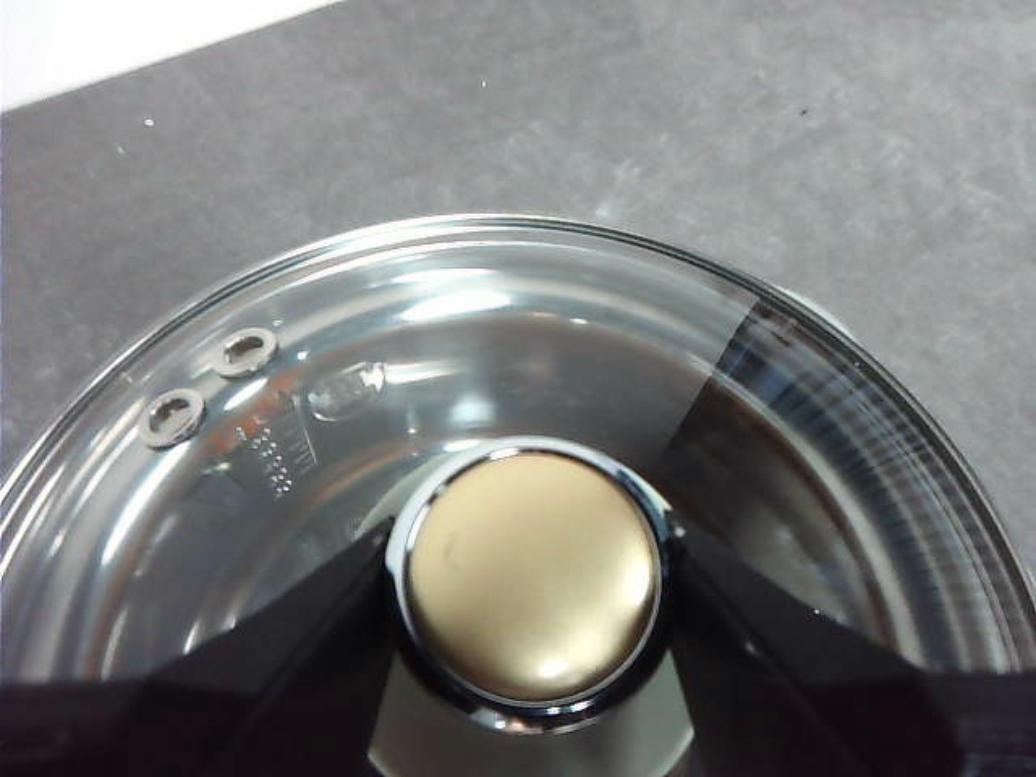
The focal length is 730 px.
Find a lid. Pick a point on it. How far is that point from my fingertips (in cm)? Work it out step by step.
Where the fingertips would meet: pixel (529, 538), depth ≈ 13.3 cm
Lid: pixel (232, 452), depth ≈ 18.6 cm
Ahead = object depth − fingertip depth = 18.6 − 13.3 = 5.3 cm
Right of the fingertips ≈ -7.5 cm
Down from the fingertips ≈ -1.1 cm
Distance = √(ahead² + right² + down²) = √(5.3² + (-7.5)² + (-1.1)²) = 9.2 cm
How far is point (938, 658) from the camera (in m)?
0.161
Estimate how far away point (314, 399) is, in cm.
19.6
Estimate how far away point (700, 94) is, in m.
0.517
